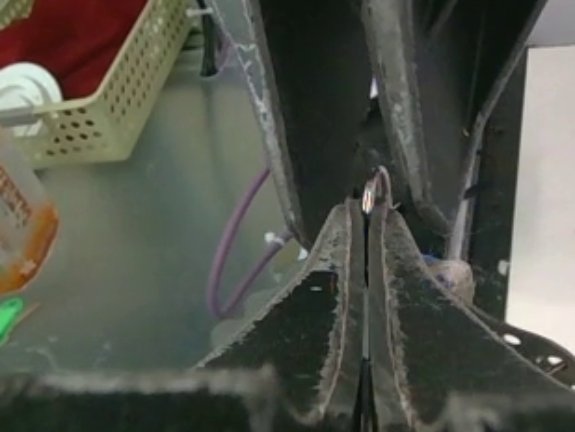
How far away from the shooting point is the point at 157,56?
0.84m

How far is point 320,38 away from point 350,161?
0.03 metres

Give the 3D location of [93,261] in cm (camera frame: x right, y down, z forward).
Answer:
(-16.2, 3.7, 71.0)

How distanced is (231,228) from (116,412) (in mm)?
641

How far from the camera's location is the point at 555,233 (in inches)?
22.95

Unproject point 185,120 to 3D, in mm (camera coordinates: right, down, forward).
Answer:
(-100, -97, 815)

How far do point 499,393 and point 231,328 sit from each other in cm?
54.0

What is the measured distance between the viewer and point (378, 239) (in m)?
0.12

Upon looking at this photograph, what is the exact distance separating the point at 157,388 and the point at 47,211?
718 millimetres

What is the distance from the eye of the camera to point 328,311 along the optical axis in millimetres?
95

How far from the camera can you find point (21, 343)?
668 millimetres

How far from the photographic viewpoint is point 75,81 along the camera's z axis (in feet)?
2.80

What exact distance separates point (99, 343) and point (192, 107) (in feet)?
0.93

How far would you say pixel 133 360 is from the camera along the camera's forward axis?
0.62 meters

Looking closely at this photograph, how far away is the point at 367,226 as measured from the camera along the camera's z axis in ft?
0.42

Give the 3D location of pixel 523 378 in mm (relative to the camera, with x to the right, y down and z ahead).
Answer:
(22, 15, 74)

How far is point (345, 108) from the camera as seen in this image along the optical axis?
17.8 cm

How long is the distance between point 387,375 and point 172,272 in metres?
0.60
